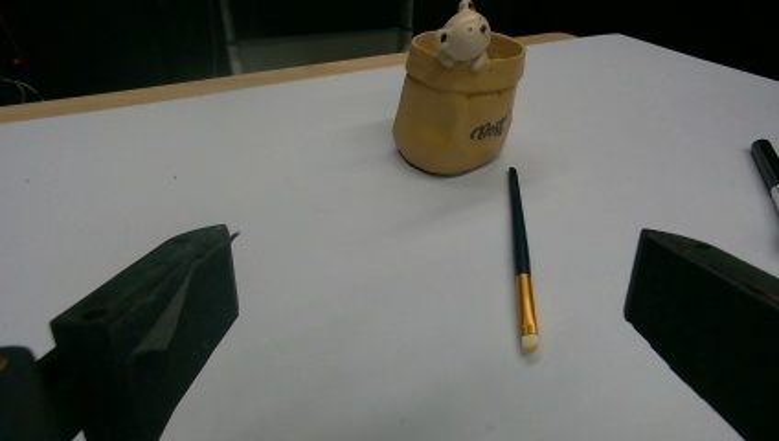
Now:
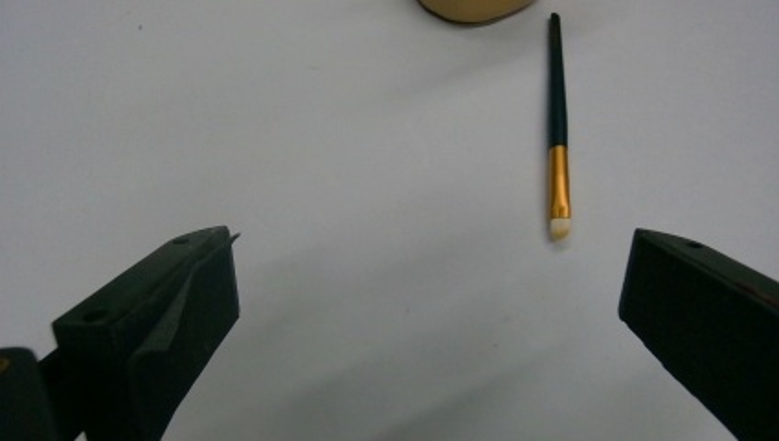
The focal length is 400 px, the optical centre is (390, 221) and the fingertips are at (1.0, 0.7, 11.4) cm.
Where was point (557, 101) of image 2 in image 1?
[520, 236]
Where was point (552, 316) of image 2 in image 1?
[530, 425]
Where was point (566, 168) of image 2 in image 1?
[531, 292]
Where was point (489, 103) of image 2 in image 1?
[463, 239]
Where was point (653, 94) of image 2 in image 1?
[597, 230]
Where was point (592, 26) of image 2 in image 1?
[543, 177]
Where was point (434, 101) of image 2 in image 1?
[417, 237]
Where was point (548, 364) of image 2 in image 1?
out of view
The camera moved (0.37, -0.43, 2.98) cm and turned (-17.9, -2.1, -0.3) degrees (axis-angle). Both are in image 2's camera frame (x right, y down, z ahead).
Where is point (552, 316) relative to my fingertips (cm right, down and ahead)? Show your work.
In image 1: (530, 425)
Lens distortion: small
With the camera's turn undone = (530, 425) rotated by (17.9, 2.1, 0.3) degrees = (531, 287)
Parallax in y = 287 - 316 = -29 px
Pixels from centre = 287 - 221 = 66 px
Depth = (focal length · move down - pixels from centre · move ahead) / parallax = (400 · (-0.43) - 66 · 2.98) / (-29) = (-172 - 196.68) / (-29) = -368.68 / (-29) = 12.7 cm
Right of the camera = (x - centre x) · depth / focal length = (552 - 390) · 12.7 / 400 = 5.1 cm
Down from the camera = (y - centre y) · depth / focal length = (316 - 221) · 12.7 / 400 = 3.0 cm
From the fingertips = (right, down, depth) - fingertips = (5.1, 3.0, 12.7) - (1.0, 0.7, 11.4) = (4.1, 2.3, 1.3) cm
Is that point where the fingertips would close? no
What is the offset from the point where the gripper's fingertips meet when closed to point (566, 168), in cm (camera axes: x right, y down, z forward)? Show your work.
In image 1: (531, 292)
Lens distortion: small
With the camera's turn undone = (531, 292) rotated by (17.9, 2.1, 0.3) degrees = (547, 167)
Parallax in x = 547 - 566 = -19 px
Pixels from centre = 547 - 390 = 157 px
Depth = (focal length · move right - pixels from centre · move ahead) / parallax = (400 · 0.37 - 157 · 2.98) / (-19) = (148 - 467.86) / (-19) = -319.86 / (-19) = 16.8 cm
Right of the camera = (x - centre x) · depth / focal length = (566 - 390) · 16.8 / 400 = 7.4 cm
Down from the camera = (y - centre y) · depth / focal length = (168 - 221) · 16.8 / 400 = -2.2 cm
From the fingertips = (right, down, depth) - fingertips = (7.4, -2.2, 16.8) - (1.0, 0.7, 11.4) = (6.4, -2.9, 5.4) cm
Is that point where the fingertips would close? no
